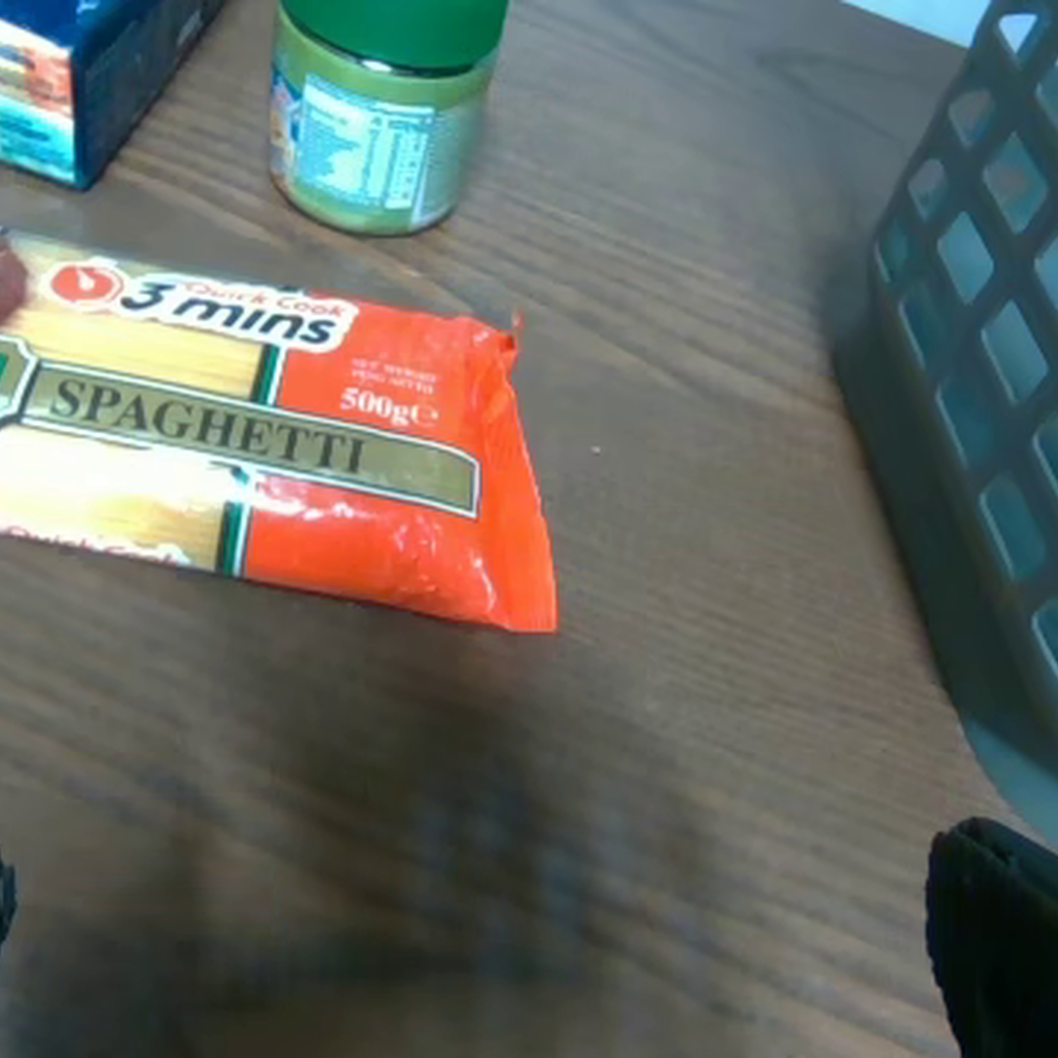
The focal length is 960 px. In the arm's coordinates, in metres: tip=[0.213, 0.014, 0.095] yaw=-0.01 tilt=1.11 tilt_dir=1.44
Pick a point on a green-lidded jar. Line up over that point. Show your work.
Green-lidded jar: pixel (383, 60)
Spot straight below the gripper: (327, 1036)
Gap right in the picture ≈ -0.014 m (measured parallel to the ground, though from here the point appears right of the landing spot)
Gap up in the picture ≈ 0.230 m
Picture right, in the arm's axes = (cos(yaw), sin(yaw)) = (cos(-0.01), sin(-0.01)) = (1.000, -0.010)
Picture up, in the arm's axes = (-sin(yaw), cos(yaw)) = (0.010, 1.000)
Move = gap right × picture right + gap up × picture up = -0.014 × (1.000, -0.010) + 0.230 × (0.010, 1.000) = (-0.012, 0.230) m
Target = tip + move = (0.213, 0.014) + (-0.012, 0.230) = (0.201, 0.244) m
Length of the move = √((-0.012)² + 0.230²) = 0.230 m
Lined up to begin with (within 0.02 m)? 0.230 ≥ 0.02, so no
